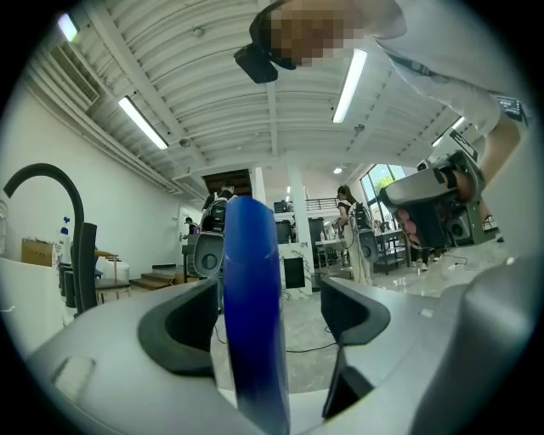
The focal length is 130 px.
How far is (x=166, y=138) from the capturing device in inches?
75.44

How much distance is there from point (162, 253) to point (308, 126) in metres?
4.86

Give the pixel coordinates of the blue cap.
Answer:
(251,324)

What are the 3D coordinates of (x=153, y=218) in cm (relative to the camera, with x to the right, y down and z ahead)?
(-320.9, 4.8, 274.7)

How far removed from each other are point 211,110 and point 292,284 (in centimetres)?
307.3

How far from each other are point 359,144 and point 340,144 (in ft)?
1.48

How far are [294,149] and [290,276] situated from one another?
107.72 inches

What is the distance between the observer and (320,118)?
1.99 metres

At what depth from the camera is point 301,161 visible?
278.3 centimetres

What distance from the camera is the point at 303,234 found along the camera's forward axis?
2350 mm

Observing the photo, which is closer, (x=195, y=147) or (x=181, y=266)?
(x=195, y=147)

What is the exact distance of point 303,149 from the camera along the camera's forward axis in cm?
286.0

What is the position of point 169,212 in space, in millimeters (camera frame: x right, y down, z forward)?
(-3213, -132, 3407)

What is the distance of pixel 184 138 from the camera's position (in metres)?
1.80

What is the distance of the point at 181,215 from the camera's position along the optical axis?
3.96 m

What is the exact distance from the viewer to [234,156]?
2.82 metres

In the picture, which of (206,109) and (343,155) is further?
(343,155)

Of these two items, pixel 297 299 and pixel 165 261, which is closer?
pixel 297 299
